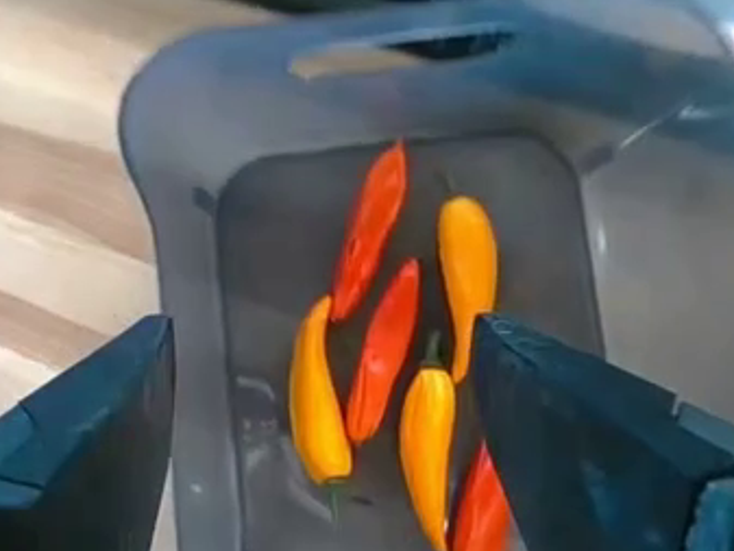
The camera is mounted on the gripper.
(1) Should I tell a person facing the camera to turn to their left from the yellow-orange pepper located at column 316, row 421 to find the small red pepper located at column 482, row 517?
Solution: yes
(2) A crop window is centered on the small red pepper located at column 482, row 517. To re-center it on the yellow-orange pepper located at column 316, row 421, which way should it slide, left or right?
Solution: left
